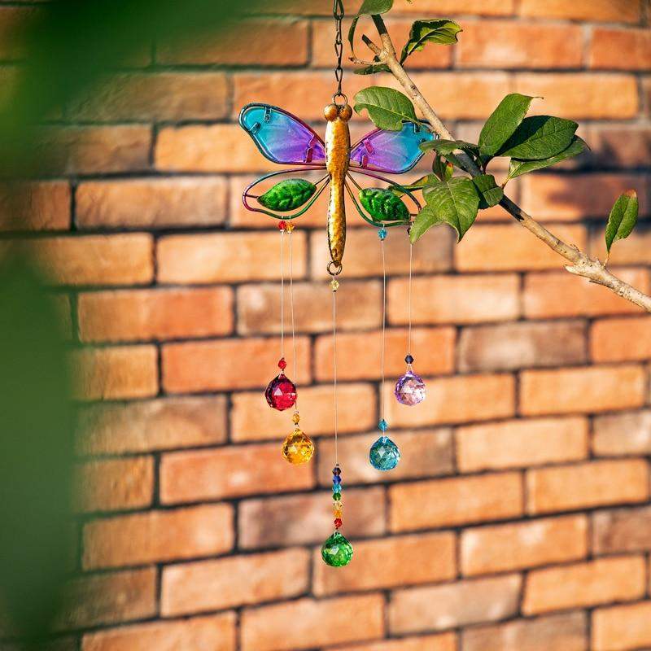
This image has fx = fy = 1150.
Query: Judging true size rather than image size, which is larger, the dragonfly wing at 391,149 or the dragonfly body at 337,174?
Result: The dragonfly body
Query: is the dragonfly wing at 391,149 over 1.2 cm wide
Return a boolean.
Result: True
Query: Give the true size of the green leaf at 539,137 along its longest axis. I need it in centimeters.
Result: Roughly 4.9 cm
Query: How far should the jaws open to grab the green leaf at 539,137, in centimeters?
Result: Roughly 2.5 cm
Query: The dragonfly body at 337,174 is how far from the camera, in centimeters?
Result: Roughly 71.7 cm
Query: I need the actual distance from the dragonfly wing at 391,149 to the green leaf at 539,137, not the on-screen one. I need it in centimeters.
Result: Roughly 10.7 cm
